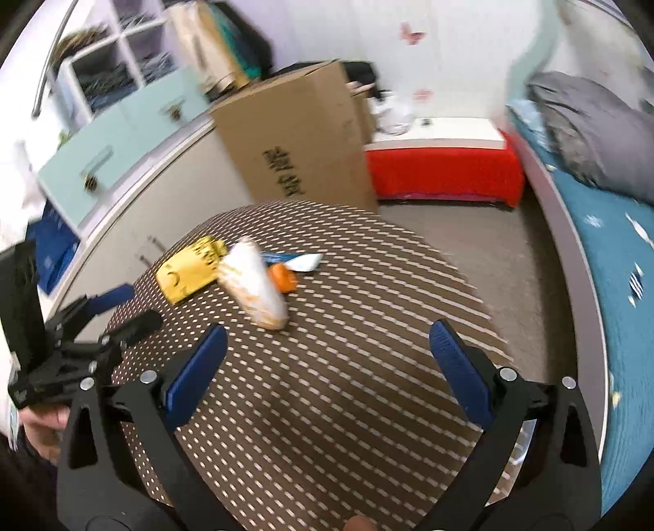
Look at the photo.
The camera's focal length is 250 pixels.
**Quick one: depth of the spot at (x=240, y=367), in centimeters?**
Approximately 20.2 cm

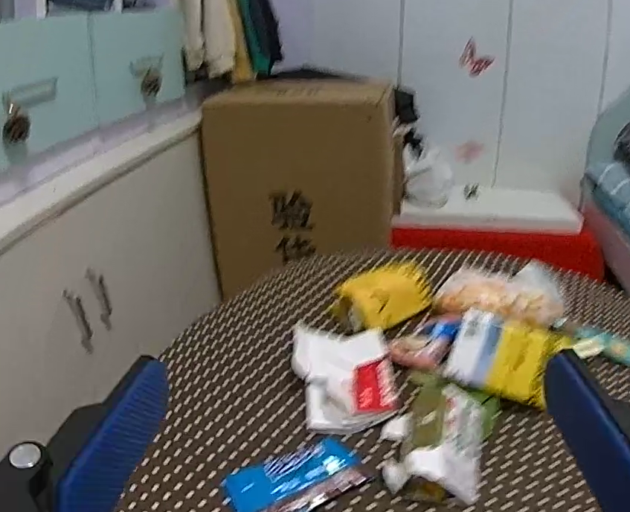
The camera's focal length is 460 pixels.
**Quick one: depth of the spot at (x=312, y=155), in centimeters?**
Approximately 104.1 cm

